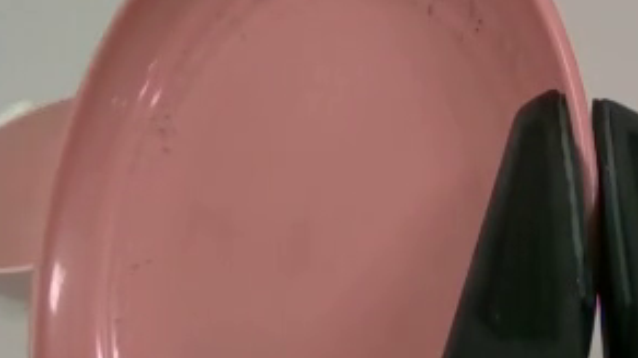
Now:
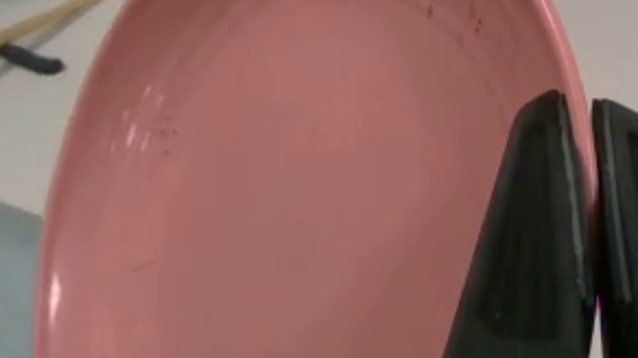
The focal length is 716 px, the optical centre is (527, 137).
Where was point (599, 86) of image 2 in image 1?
hidden
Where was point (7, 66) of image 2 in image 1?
out of view
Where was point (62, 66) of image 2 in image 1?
out of view
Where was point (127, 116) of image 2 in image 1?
moved
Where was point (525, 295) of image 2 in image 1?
on the gripper
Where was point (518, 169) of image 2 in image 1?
on the gripper
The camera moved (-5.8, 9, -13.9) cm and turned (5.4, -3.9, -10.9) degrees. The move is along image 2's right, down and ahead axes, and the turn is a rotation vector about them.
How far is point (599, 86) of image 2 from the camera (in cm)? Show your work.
Same point in image 1: hidden, so can't triangulate
Estimated depth ≈ 68.9 cm
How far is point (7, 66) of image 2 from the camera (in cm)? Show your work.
Same point in image 1: out of view, so can't triangulate
Estimated depth ≈ 63.8 cm
